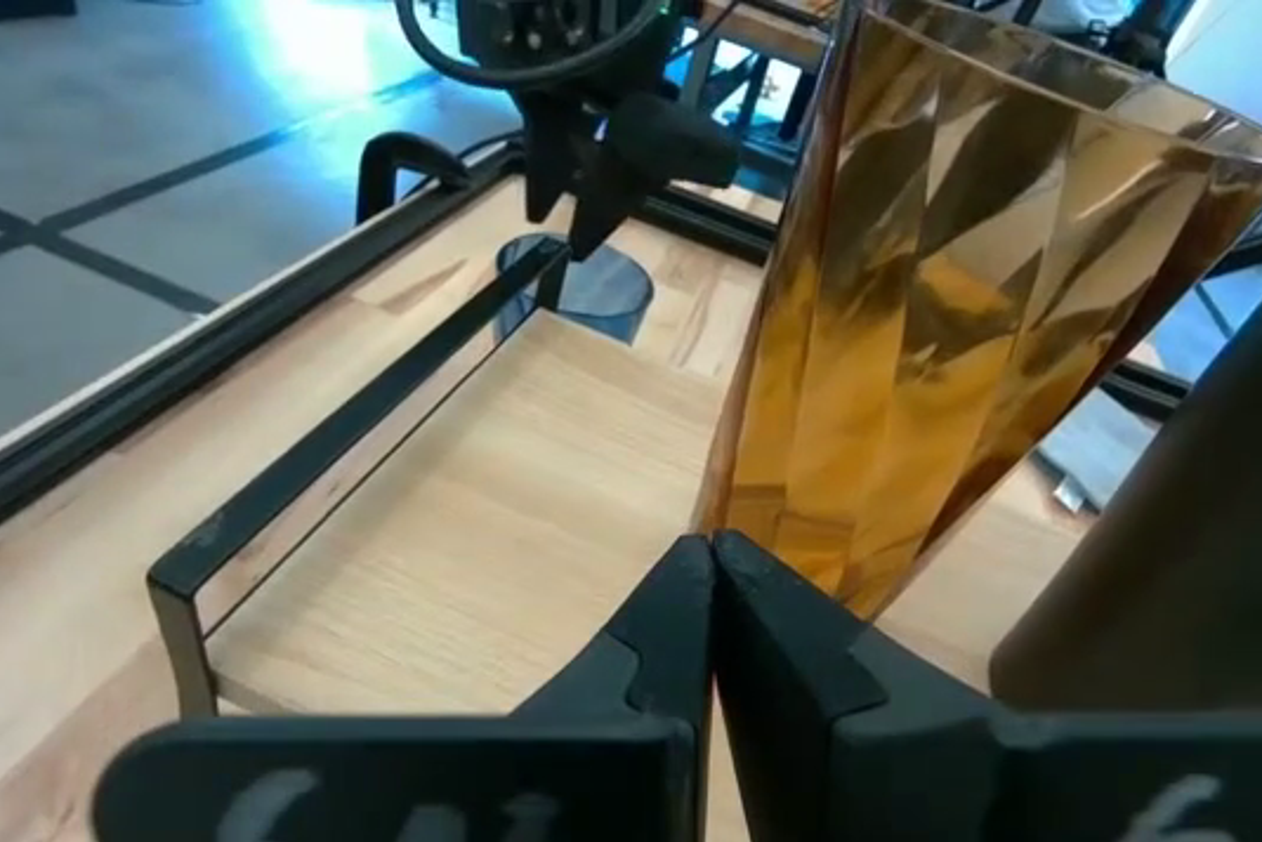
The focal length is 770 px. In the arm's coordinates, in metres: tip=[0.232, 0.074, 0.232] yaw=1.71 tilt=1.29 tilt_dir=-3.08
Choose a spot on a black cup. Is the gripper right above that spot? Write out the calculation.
Black cup: at (1206, 612)
Where the gripper would land: below the image
Gap right in the image ≈ 0.128 m
Gap up in the image ≈ 0.038 m
Image right, in the arm's axes = (cos(yaw), sin(yaw)) = (cos(1.71), sin(1.71)) = (-0.139, 0.990)
Image up, in the arm's axes = (-sin(yaw), cos(yaw)) = (-0.990, -0.139)
Move = gap right × image right + gap up × image up = 0.128 × (-0.139, 0.990) + 0.038 × (-0.990, -0.139) = (-0.055, 0.121) m
Goal = tip + move = (0.232, 0.074) + (-0.055, 0.121) = (0.177, 0.195) m
Distance to move = √((-0.055)² + 0.121²) = 0.133 m
Lined up (within 0.02 m)? 0.133 ≥ 0.02, so no
